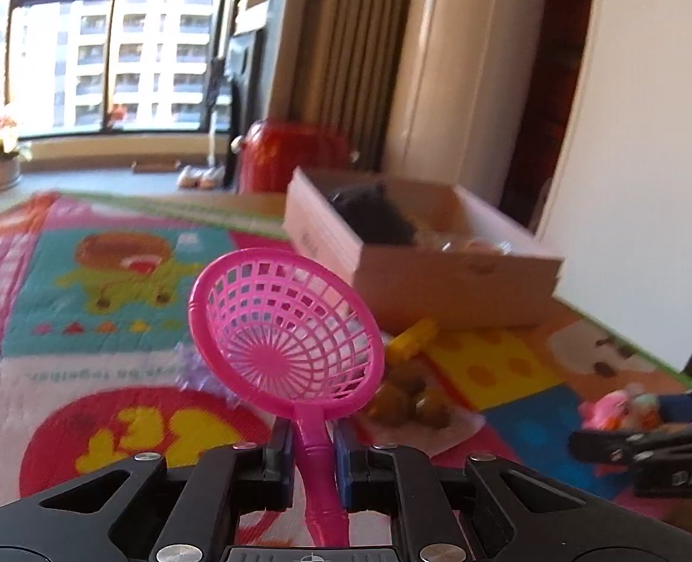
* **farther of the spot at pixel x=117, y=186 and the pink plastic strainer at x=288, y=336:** The spot at pixel x=117, y=186
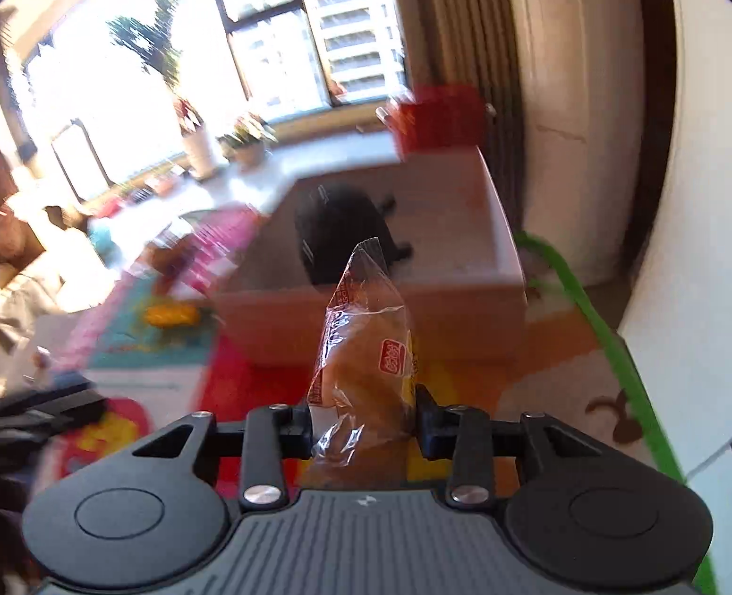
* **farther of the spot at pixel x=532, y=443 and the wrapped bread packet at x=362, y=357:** The wrapped bread packet at x=362, y=357
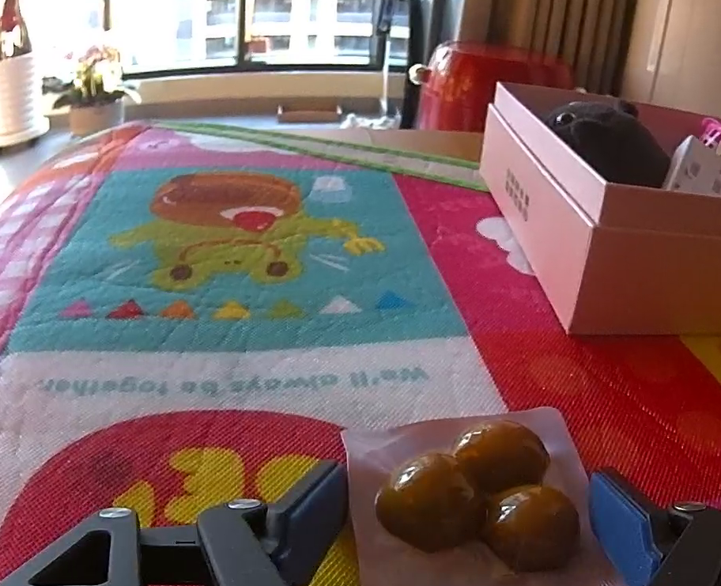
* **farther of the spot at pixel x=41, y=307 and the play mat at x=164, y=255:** The play mat at x=164, y=255
